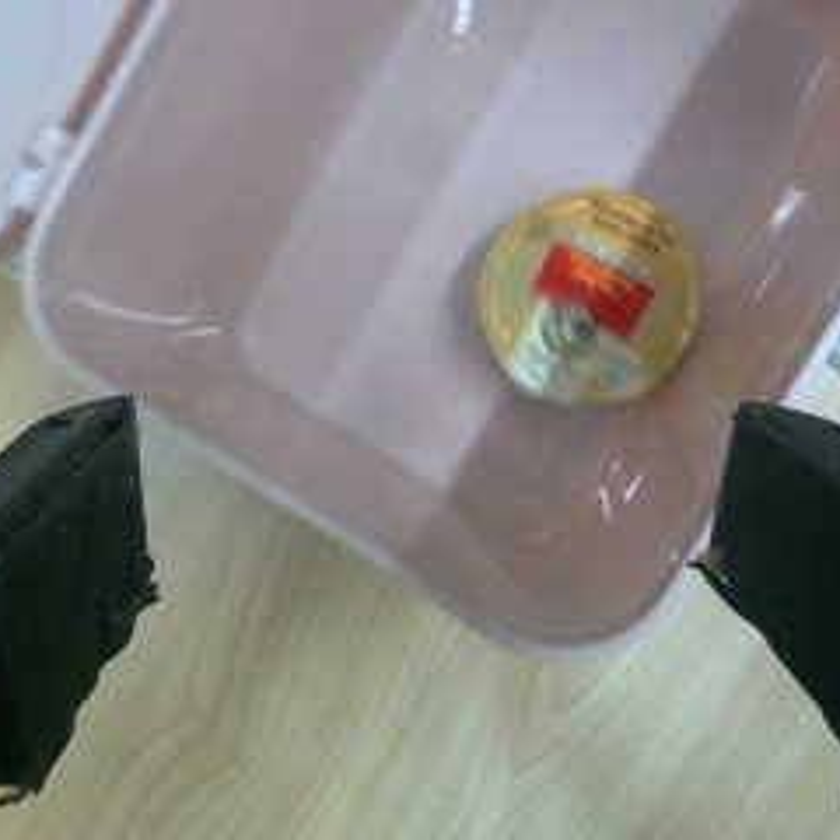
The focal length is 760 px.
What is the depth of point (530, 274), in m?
0.26
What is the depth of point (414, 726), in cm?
28.6
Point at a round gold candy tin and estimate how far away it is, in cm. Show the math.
Pixel: (589, 285)
Opposite edges: (481, 297), (698, 297)
Size in pixels = 698 - 481 = 217 px
Actual size: about 7.1 cm
Depth = focal length * actual size / size in pixels = 760 * 7.1 / 217 = 24.9 cm
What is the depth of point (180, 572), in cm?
29.9
